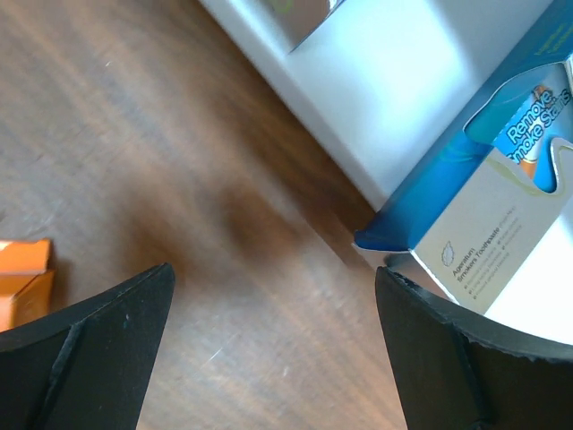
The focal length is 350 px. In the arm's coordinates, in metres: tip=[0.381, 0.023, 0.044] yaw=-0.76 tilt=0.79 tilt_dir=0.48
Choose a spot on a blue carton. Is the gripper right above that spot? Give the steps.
Blue carton: pixel (483, 179)
Spot straight below the gripper: (256, 260)
Offset right in the picture ≈ 0.075 m
Offset up in the picture ≈ 0.041 m
Picture right, in the arm's axes = (cos(yaw), sin(yaw)) = (cos(-0.76), sin(-0.76)) = (0.725, -0.689)
Picture up, in the arm's axes = (-sin(yaw), cos(yaw)) = (0.689, 0.725)
Move = offset right * picture right + offset up * picture up = 0.075 * (0.725, -0.689) + 0.041 * (0.689, 0.725) = (0.083, -0.022) m
New position = tip + move = (0.381, 0.023) + (0.083, -0.022) = (0.464, 0.001) m
Length of the move = sqrt(0.083^2 + (-0.022)^2) = 0.086 m
Lined up (within 0.02 m)? 0.086 >= 0.02, so no
